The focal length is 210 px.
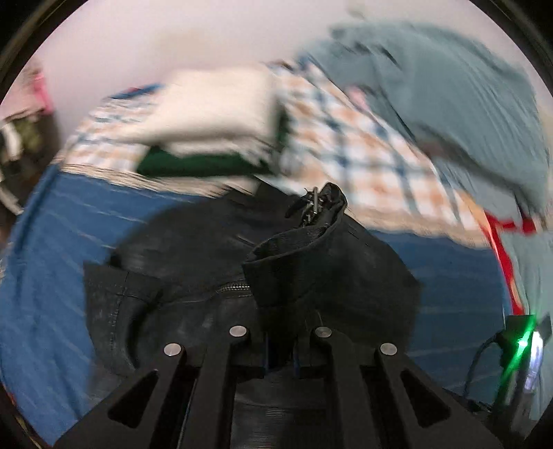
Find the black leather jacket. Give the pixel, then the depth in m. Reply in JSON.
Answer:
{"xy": [193, 249], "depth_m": 0.267}

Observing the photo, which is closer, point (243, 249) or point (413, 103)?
point (243, 249)

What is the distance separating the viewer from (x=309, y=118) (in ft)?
1.469

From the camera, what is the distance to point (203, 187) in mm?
345

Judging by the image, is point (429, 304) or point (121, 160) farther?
point (121, 160)

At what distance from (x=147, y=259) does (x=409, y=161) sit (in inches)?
20.90

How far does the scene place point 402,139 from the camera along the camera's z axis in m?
0.409

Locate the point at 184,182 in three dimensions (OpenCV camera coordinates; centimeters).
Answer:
(-17.2, -9.4, 35.3)

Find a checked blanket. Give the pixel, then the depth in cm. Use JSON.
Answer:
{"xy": [363, 138], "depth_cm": 41.6}

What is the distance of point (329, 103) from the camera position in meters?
0.474

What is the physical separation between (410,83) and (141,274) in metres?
0.630

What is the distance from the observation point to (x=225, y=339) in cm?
7.4

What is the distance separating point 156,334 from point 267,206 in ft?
0.754

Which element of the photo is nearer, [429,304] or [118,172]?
[429,304]

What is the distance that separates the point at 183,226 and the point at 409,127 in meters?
0.500

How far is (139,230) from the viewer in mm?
286

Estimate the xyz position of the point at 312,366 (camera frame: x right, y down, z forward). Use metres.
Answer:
(0.012, 0.047, 0.064)

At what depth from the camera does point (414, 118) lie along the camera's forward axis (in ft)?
1.126

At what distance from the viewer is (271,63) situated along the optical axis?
704 millimetres
